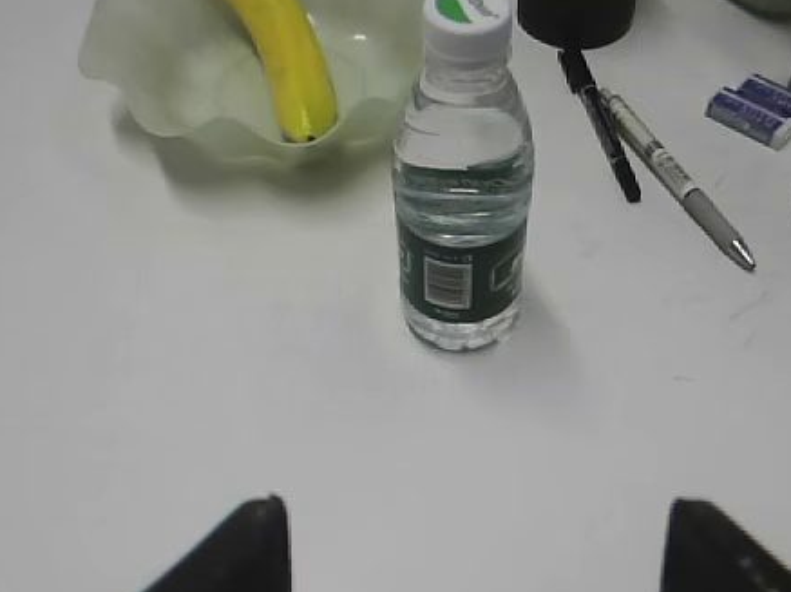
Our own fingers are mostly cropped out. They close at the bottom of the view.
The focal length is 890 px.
How far is the upright ribbed bottle from my fingertips in centimetres?
The distance from the fingertips to the upright ribbed bottle is 24.2 centimetres.
